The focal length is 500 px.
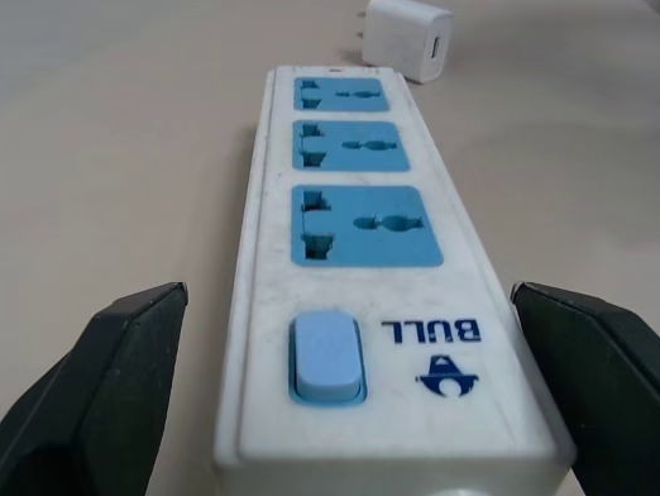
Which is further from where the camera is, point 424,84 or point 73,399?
point 424,84

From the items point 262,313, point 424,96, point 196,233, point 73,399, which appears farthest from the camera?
point 424,96

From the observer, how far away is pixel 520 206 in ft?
0.618

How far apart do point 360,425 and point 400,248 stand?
4.5cm

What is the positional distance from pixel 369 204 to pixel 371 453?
6.6 cm

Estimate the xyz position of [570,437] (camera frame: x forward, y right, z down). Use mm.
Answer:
(77, 37, 29)

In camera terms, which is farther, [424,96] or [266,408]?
[424,96]

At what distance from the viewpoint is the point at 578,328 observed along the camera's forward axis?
8.1 cm

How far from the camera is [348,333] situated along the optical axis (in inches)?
3.39

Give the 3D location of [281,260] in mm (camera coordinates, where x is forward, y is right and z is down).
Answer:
(106, -10, 3)

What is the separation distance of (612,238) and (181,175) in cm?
15.9

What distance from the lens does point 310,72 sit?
0.653 ft

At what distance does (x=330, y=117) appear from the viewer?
16.6 centimetres

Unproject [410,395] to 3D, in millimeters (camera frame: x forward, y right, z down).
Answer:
(79, 13, 24)

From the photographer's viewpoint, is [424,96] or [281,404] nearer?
[281,404]

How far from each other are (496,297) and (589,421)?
29 mm

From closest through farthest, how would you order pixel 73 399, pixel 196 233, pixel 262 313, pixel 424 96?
pixel 73 399, pixel 262 313, pixel 196 233, pixel 424 96

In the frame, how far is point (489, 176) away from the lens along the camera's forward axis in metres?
0.204

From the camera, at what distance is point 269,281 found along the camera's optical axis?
10.0cm

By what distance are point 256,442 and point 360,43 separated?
301 mm

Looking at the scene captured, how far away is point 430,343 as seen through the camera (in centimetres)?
8.8

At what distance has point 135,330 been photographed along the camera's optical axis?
0.075 meters

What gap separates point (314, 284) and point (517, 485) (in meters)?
0.049
